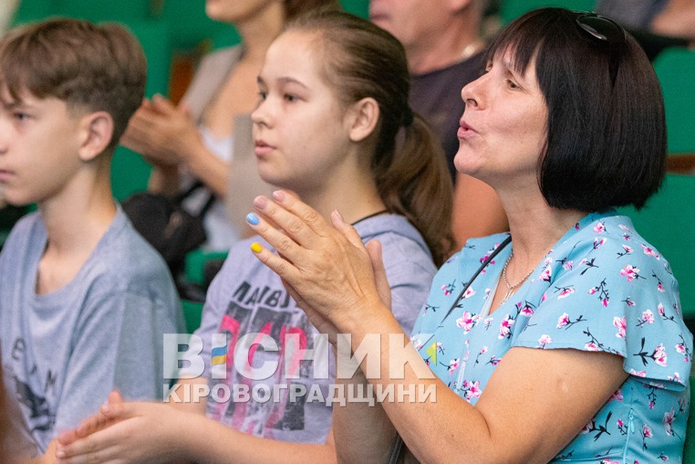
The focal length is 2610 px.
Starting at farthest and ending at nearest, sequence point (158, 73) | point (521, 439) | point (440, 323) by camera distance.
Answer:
1. point (158, 73)
2. point (440, 323)
3. point (521, 439)

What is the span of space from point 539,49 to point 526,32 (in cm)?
5

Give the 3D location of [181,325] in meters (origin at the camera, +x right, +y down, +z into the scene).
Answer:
(-0.26, 0.15, 4.05)

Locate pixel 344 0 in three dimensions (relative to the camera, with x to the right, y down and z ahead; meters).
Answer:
(-0.01, -0.74, 8.34)

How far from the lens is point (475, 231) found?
14.3 ft

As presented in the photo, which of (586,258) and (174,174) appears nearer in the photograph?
(586,258)

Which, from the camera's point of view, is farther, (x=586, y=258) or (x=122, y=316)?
(x=122, y=316)

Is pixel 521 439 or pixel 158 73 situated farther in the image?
pixel 158 73

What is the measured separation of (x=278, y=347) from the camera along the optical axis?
3.72 m

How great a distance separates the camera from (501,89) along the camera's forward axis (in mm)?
3123

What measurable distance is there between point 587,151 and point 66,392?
1129 millimetres

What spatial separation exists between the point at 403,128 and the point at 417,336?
832mm

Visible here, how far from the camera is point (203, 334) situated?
3.90m

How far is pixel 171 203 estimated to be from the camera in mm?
5329

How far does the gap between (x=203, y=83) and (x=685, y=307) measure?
6.01 ft

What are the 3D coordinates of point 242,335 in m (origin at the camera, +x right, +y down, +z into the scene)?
(-0.15, 0.15, 3.79)

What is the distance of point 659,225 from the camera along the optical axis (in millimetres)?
4707

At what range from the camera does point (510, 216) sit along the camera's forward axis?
3.21m

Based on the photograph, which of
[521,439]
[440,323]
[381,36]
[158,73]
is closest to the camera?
[521,439]

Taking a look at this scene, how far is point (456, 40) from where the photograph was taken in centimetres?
545

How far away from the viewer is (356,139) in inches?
150

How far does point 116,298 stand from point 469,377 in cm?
93

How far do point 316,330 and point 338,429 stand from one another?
380 millimetres
